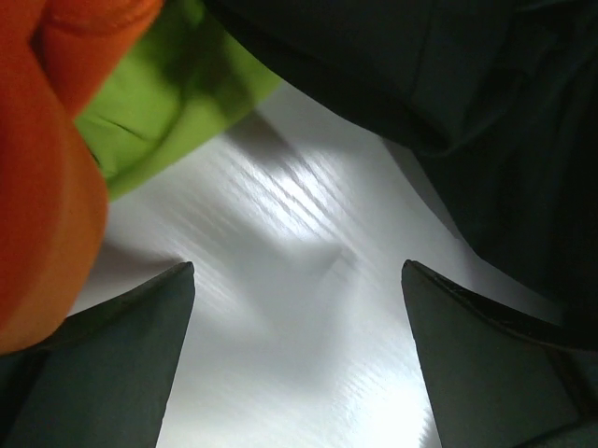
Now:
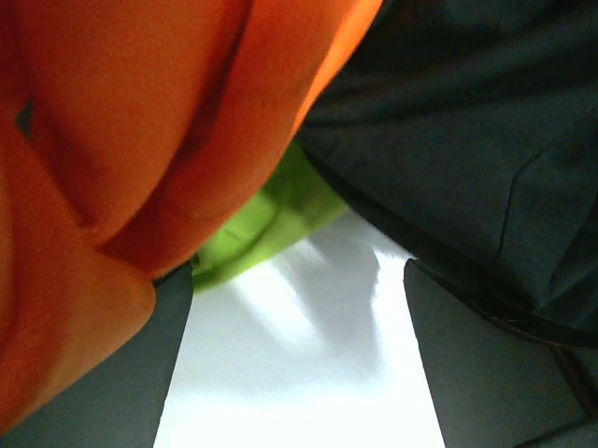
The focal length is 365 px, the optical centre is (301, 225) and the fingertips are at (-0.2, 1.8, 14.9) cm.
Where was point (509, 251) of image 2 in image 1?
[426, 83]
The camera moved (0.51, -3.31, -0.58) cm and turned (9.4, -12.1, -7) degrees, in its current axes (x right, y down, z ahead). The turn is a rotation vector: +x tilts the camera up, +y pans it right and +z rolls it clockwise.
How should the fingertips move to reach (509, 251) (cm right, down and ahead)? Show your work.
Same point in image 1: (426, 83)
Lens distortion: small
Corrected for the turn = (426, 83) rotated by (-9.4, 12.1, 7) degrees = (526, 159)
Shift in y = 159 − 251 = -92 px
Pixels from centre = 159 − 225 = -66 px
Depth = (focal length × move down − pixels from centre × move ahead) ÷ shift = (365 × (-3.31) − (-66) × (-0.58)) ÷ (-92) = (-1208.15 − 38.28) ÷ (-92) = -1246.43 ÷ (-92) = 13.5 cm
Right of the camera = (x − centre x) × depth ÷ focal length = (509 − 301) × 13.5 ÷ 365 = 7.7 cm
Down from the camera = (y − centre y) × depth ÷ focal length = (251 − 225) × 13.5 ÷ 365 = 1.0 cm
Offset = (right, down, depth) − fingertips = (7.7, 1.0, 13.5) − (-0.2, 1.8, 14.9) = (7.9, -0.8, -1.4) cm
Is that point where the fingertips would close? no
